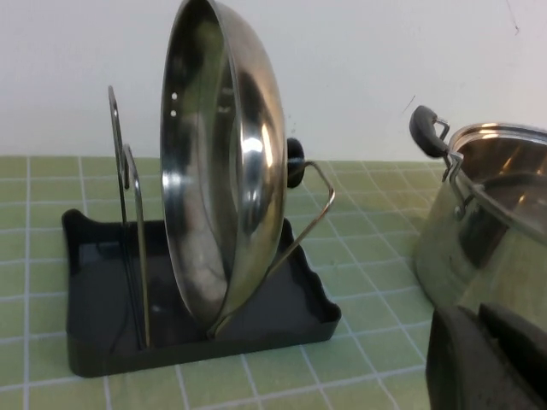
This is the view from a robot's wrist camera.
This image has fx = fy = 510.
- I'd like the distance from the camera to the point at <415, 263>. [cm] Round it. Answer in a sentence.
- From the lens, the point at <415, 263> is about 56 centimeters away.
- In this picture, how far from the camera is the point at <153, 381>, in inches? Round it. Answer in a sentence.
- In this image, the depth of the point at <153, 381> is roughly 15 inches.
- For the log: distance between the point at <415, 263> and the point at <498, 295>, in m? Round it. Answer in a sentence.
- Measured point to point, the point at <415, 263> and the point at <498, 295> are 0.13 meters apart.
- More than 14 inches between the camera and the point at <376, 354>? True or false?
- true
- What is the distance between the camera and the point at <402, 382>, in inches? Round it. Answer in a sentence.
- The camera is separated from the point at <402, 382> by 17 inches.
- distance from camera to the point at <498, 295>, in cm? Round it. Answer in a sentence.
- Along the camera's viewing axis, the point at <498, 295> is 44 centimeters out.
